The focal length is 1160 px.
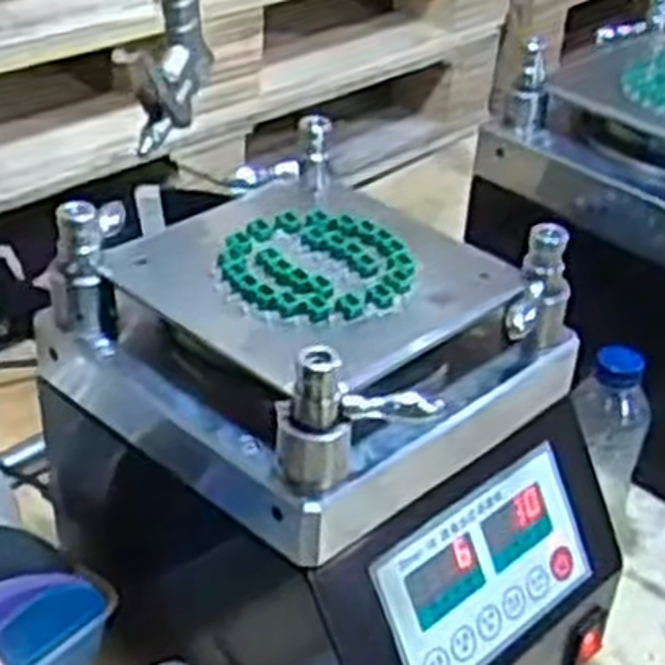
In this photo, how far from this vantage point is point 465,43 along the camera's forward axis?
1505 millimetres

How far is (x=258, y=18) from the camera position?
1.21m

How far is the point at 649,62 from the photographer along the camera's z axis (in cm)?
88.3

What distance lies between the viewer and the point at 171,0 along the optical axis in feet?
2.32

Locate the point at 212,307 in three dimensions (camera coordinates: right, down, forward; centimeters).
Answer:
(-6.1, -1.2, 59.7)

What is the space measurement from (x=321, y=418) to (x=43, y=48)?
2.175 feet

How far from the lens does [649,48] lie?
0.91 metres

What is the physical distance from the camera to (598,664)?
761 millimetres

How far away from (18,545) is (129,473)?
77 millimetres

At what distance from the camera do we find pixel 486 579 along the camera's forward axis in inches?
24.57

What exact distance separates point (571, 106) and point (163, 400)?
461 mm

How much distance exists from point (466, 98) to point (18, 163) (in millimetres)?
627

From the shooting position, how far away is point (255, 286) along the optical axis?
0.60 meters

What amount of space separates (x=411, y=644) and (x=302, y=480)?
115 mm

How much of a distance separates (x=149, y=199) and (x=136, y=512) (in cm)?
56.6

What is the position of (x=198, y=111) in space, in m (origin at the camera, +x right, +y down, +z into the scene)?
(-0.134, -0.220, 1.199)

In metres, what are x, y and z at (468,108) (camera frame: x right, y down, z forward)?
(0.176, -0.287, 1.524)

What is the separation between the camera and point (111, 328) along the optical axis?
63.9 centimetres
